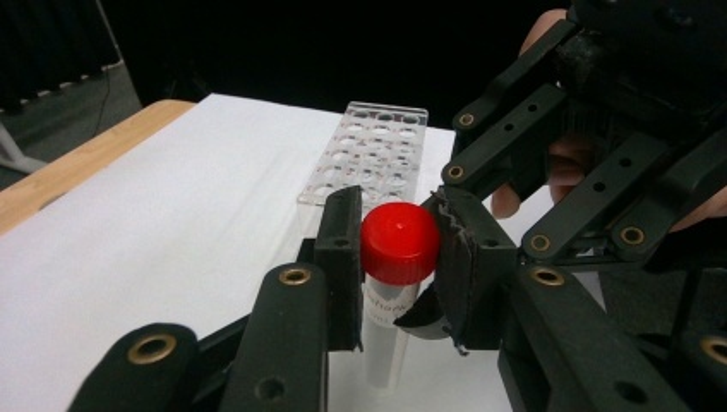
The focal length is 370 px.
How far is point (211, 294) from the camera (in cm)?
28.3
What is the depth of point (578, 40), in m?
0.13
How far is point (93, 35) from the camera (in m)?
2.03
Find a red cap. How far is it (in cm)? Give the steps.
Location: (400, 234)
Opposite edges: (400, 203), (400, 284)
Span in the image = 284 - 203 = 81 px
Actual span ≈ 2.3 cm
Depth = focal length * actual span / span in the image = 370 * 2.3 / 81 = 10.5 cm
